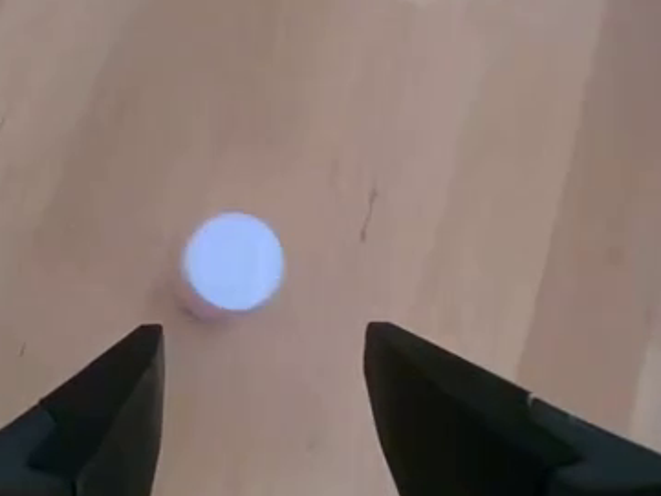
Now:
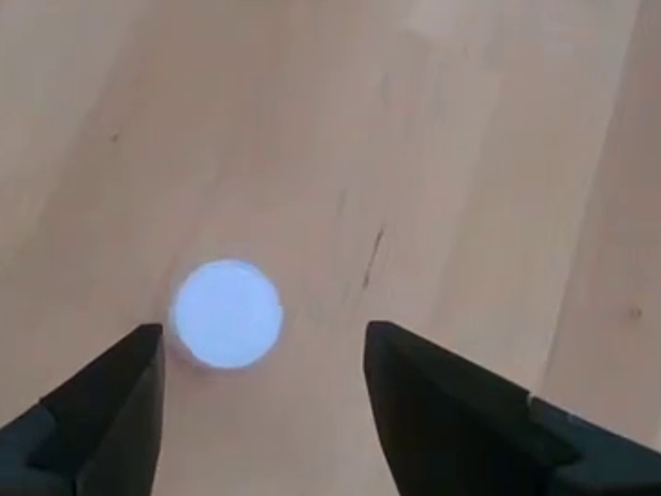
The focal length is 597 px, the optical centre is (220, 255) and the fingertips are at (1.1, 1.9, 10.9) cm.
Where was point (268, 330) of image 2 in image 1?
[272, 275]
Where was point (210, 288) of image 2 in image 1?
[219, 237]
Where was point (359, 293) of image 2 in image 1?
[356, 247]
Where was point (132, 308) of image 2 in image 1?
[143, 273]
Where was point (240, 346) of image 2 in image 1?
[247, 290]
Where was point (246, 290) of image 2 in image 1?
[251, 238]
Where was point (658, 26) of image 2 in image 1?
out of view
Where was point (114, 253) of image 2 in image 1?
[124, 220]
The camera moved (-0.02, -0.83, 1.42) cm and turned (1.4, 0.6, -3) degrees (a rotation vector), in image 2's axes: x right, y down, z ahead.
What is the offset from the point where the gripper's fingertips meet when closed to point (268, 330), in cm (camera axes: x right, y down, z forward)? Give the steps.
Same point in image 1: (272, 275)
Lens distortion: small
Corrected for the turn = (272, 275) rotated by (-1.4, -0.6, 3) degrees = (264, 292)
Shift in y = 292 - 330 = -38 px
Pixels from centre = 292 - 255 = 37 px
Depth = (focal length * move down - pixels from centre * move ahead) / shift = (597 * (-0.83) - 37 * 1.42) / (-38) = (-495.51 - 52.54) / (-38) = -548.05 / (-38) = 14.4 cm
Right of the camera = (x - centre x) * depth / focal length = (268 - 220) * 14.4 / 597 = 1.2 cm
Down from the camera = (y - centre y) * depth / focal length = (330 - 255) * 14.4 / 597 = 1.8 cm
Offset = (right, down, depth) - fingertips = (1.2, 1.8, 14.4) - (1.1, 1.9, 10.9) = (0.1, -0.1, 3.5) cm
If I closed now, would that point be between the fingertips? no
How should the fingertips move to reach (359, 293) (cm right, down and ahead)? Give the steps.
Same point in image 1: (356, 247)
Lens distortion: small
Corrected for the turn = (356, 247) rotated by (-1.4, -0.6, 3) degrees = (349, 269)
Shift in y = 269 - 293 = -24 px
Pixels from centre = 269 - 255 = 14 px
Depth = (focal length * move down - pixels from centre * move ahead) / shift = (597 * (-0.83) - 14 * 1.42) / (-24) = (-495.51 - 19.88) / (-24) = -515.39 / (-24) = 21.5 cm
Right of the camera = (x - centre x) * depth / focal length = (359 - 220) * 21.5 / 597 = 5.0 cm
Down from the camera = (y - centre y) * depth / focal length = (293 - 255) * 21.5 / 597 = 1.4 cm
Offset = (right, down, depth) - fingertips = (5.0, 1.4, 21.5) - (1.1, 1.9, 10.9) = (3.9, -0.5, 10.6) cm
If I closed now, would that point be between the fingertips? no
